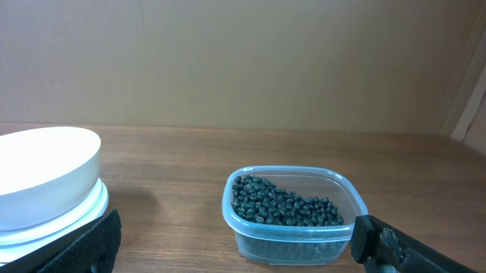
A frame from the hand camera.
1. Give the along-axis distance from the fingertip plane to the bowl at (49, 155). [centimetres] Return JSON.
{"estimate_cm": 24.5}
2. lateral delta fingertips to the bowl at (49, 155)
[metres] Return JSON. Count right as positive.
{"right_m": -0.286}
